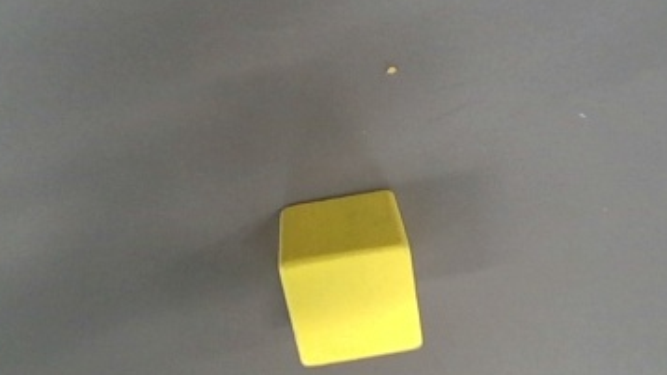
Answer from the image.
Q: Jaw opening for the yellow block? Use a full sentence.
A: Measured across, the yellow block comes to 0.049m.
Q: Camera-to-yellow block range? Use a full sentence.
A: Measured from the camera, the yellow block is 0.269m away.
